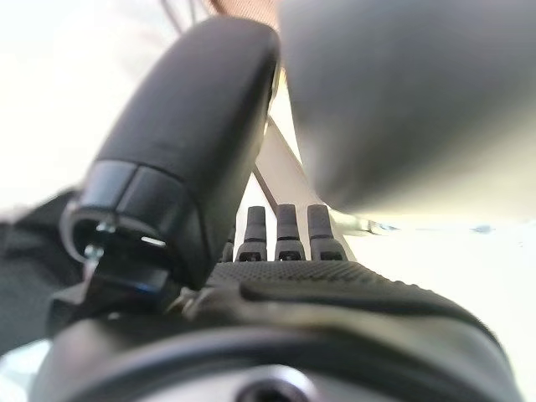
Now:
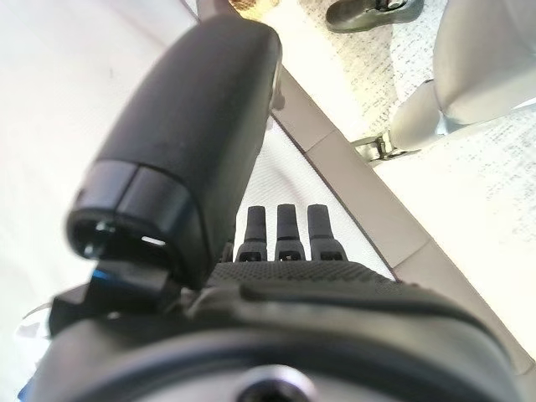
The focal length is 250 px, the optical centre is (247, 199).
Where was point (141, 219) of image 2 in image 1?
on the gripper
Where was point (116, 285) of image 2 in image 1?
on the gripper
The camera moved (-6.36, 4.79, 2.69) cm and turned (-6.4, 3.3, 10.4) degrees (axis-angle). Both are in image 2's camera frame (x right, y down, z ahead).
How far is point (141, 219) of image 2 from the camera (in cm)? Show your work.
Same point in image 1: it moves with the camera, so can't triangulate
Depth by eye ≈ 5.0 cm
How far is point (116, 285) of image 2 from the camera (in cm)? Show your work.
Same point in image 1: it moves with the camera, so can't triangulate
Depth by eye ≈ 5.2 cm
